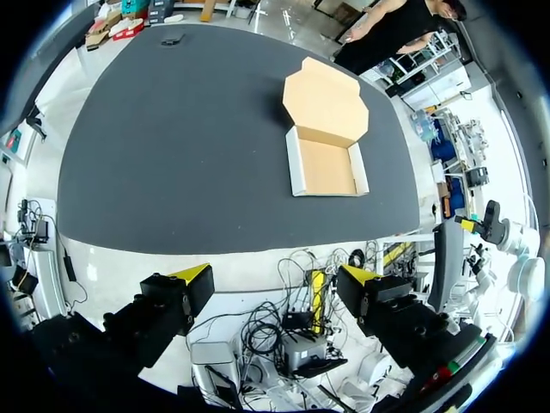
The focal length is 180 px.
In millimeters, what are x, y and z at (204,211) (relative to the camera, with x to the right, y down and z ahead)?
(-123, 16, 291)

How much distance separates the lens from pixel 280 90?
16.03 inches

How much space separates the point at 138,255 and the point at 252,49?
1.118 meters

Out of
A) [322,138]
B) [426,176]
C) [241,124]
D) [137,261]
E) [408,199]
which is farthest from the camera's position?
[426,176]

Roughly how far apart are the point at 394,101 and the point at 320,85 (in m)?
3.551

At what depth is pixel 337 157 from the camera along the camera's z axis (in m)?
0.435

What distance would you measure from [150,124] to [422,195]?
10.599 ft

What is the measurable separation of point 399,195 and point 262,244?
1.719 ft

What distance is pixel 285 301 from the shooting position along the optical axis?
99.4 centimetres

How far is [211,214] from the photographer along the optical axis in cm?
29.5

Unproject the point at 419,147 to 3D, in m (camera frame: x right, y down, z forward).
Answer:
(2.779, -1.054, 2.594)

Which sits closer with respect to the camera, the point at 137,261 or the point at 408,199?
the point at 408,199

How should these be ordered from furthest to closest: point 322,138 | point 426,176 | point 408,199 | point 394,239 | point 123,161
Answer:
point 426,176 → point 394,239 → point 408,199 → point 322,138 → point 123,161

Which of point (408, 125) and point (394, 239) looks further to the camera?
point (408, 125)

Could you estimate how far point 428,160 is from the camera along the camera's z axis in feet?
8.912

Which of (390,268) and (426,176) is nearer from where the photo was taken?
(390,268)

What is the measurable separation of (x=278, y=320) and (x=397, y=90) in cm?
393.7

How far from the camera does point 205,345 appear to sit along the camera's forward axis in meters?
0.720

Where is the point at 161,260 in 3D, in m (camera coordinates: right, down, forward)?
(-0.648, 0.330, 0.841)

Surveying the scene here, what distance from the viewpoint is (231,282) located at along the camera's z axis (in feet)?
3.172

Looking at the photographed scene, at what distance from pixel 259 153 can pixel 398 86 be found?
3.801m

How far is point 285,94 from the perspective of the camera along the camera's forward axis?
12.56 inches

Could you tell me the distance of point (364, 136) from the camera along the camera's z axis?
1.682ft
